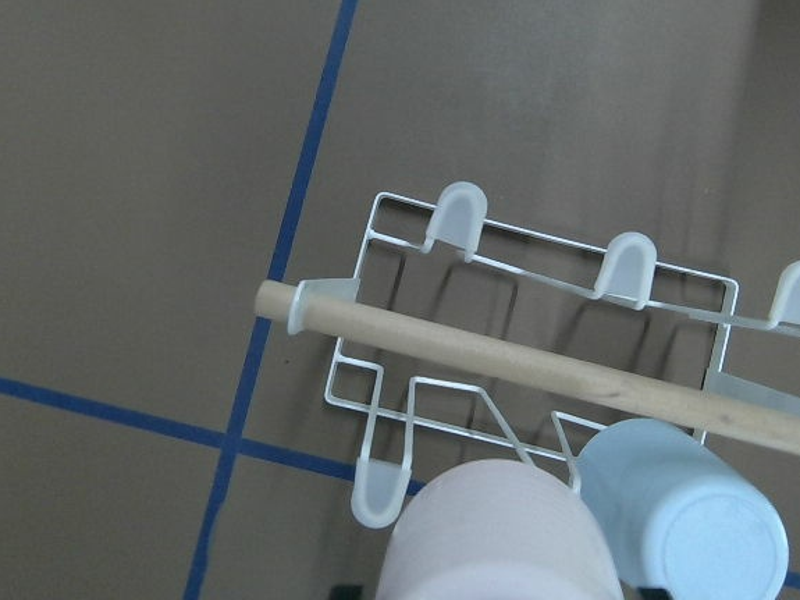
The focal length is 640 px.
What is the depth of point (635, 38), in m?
0.41
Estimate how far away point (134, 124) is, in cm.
40.4
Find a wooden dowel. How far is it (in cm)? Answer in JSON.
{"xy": [554, 372], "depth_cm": 22.7}
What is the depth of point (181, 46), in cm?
40.6
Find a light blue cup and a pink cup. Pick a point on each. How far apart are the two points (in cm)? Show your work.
Light blue cup: pixel (686, 518), depth ≈ 23.9 cm
Pink cup: pixel (498, 546), depth ≈ 14.4 cm
Difference in the image plane ≈ 8.4 cm
Depth difference = 23.9 − 14.4 = 9.5 cm
Total distance = √(difference in the image plane² + depth difference²) = √(8.4² + 9.5²) = 12.7 cm
